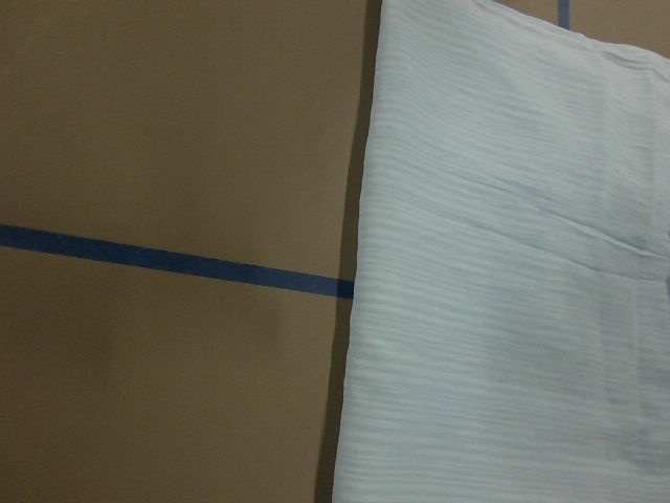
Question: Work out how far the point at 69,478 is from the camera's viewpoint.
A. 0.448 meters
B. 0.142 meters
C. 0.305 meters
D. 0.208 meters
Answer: D

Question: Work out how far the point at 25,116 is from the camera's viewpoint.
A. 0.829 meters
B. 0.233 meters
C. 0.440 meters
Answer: B

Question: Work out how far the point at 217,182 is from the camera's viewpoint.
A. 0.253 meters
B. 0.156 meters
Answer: A

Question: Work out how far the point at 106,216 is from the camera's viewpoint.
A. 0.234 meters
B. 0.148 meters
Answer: A

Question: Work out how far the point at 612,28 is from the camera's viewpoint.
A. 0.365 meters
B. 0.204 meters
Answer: A

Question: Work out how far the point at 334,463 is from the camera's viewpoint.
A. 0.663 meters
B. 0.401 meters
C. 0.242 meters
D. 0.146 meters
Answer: C

